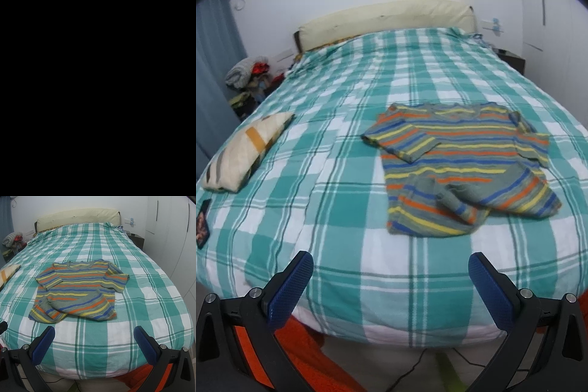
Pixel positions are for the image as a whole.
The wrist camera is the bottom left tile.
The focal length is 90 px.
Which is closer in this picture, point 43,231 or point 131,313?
point 131,313

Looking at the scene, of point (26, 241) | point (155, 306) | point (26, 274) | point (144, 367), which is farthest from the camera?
point (26, 241)

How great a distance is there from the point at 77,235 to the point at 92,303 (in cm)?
127.8

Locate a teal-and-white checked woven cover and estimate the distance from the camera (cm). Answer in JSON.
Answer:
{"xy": [145, 289], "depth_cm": 40.1}

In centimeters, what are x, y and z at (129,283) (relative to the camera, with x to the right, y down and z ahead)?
(15.4, -5.2, 43.3)

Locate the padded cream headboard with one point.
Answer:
(77, 217)

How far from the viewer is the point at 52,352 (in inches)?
8.90

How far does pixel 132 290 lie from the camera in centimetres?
40.1

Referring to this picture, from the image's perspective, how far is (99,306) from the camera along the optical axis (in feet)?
1.067

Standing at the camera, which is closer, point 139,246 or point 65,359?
point 65,359

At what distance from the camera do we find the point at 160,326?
277mm

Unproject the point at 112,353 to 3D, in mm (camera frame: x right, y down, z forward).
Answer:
(45, 177, 236)

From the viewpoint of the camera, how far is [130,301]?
359 millimetres

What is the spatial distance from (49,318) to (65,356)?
0.449 ft

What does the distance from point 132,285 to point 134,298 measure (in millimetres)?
79

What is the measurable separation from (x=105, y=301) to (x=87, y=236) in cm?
121.5

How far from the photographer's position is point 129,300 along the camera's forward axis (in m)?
0.361

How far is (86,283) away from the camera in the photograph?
1.381 ft

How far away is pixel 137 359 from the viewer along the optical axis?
0.223 metres
